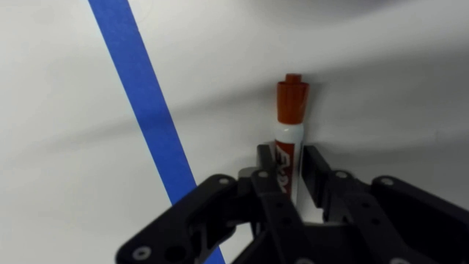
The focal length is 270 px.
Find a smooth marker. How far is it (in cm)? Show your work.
Position in the image: (292, 89)
Edges: (275, 137), (302, 140)
Size in the image = √((302 - 275)² + (140 - 137)²) = 27 px
Actual size ≈ 1.6 cm
Depth = focal length × actual size / size in the image = 270 × 1.6 / 27 = 16.0 cm
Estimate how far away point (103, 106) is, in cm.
17.7
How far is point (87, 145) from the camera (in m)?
0.19
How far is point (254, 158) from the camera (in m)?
0.18
